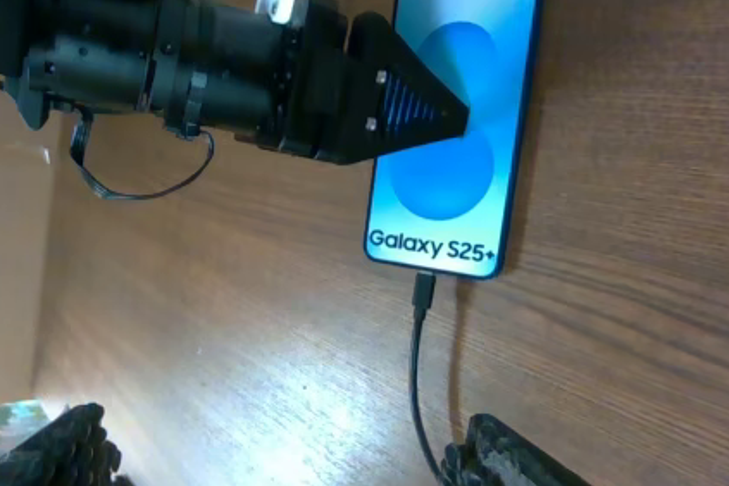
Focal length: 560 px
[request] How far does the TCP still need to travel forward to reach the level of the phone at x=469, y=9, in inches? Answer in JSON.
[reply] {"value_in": 9.6}
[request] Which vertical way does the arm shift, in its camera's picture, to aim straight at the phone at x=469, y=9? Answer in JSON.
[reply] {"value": "up"}
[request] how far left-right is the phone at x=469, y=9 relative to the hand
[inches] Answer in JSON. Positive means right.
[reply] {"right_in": 3.7}
